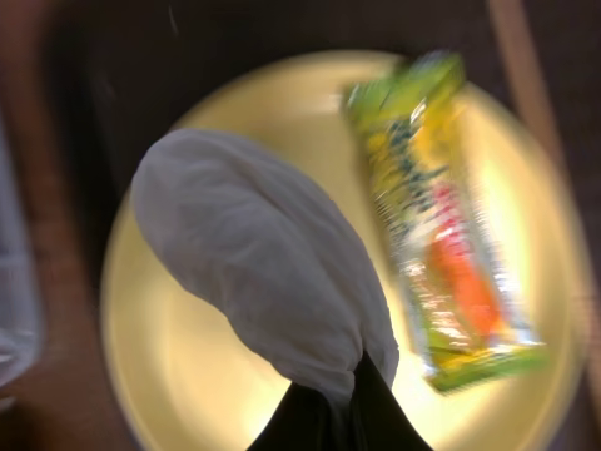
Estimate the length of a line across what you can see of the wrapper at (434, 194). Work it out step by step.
Physical size: about 13.0 cm
Edge pixels: (398, 70), (487, 377)
Size in the image = sqrt((487 - 398)^2 + (377 - 70)^2) = 320 px
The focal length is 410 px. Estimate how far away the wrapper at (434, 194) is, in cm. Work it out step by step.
Depth = focal length * physical size / size in the image = 410 * 13.0 / 320 = 16.7 cm
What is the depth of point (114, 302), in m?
0.139
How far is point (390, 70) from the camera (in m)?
0.159
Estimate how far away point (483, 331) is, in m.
0.170
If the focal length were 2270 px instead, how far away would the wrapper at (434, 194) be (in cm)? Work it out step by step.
Depth = focal length * physical size / size in the image = 2270 * 13.0 / 320 = 92.2 cm
